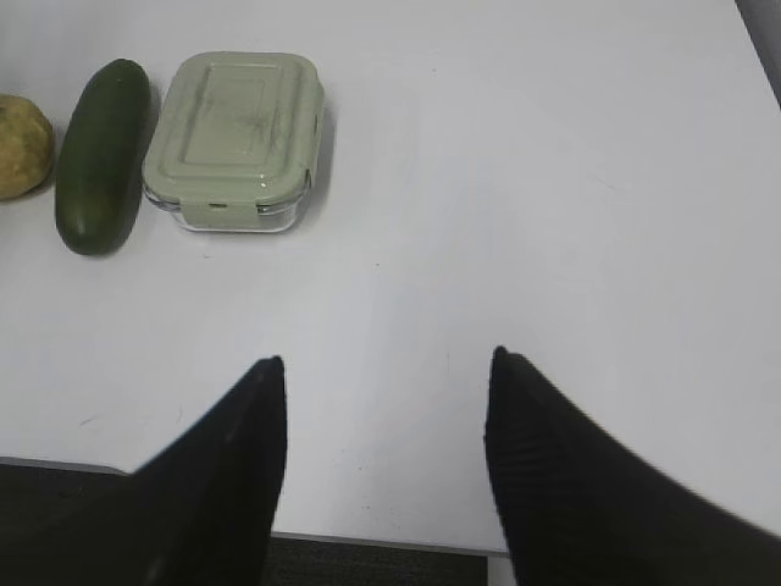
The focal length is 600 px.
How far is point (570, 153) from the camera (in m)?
0.461
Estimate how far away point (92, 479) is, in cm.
32.1
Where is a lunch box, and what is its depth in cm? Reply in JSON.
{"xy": [238, 137], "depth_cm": 38.3}
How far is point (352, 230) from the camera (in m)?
0.417
